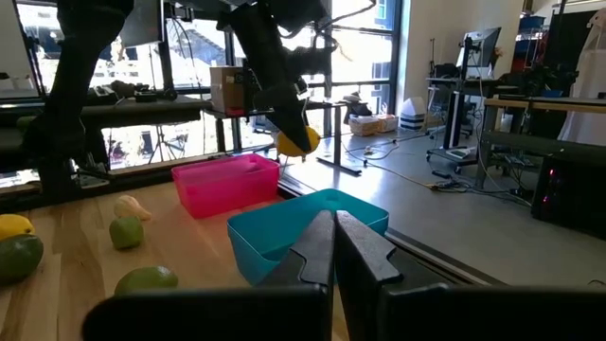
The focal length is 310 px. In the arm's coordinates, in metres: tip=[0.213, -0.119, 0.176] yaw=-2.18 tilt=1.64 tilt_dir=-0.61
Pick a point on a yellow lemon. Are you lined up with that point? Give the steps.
Yellow lemon: at (287, 147)
Spot straight below the gripper: below the image
Error right in the image ≈ -0.040 m
Error up in the image ≈ 0.338 m
Image right, in the arm's axes = (cos(yaw), sin(yaw)) = (cos(-2.18), sin(-2.18)) = (-0.572, -0.820)
Image up, in the arm's axes = (-sin(yaw), cos(yaw)) = (0.820, -0.572)
Move = error right × image right + error up × image up = -0.040 × (-0.572, -0.820) + 0.338 × (0.820, -0.572) = (0.300, -0.161) m
Goal = tip + move = (0.213, -0.119) + (0.300, -0.161) = (0.513, -0.280) m
Distance to move = √(0.300² + (-0.161)²) = 0.340 m
Lined up (within 0.02 m)? 0.340 ≥ 0.02, so no
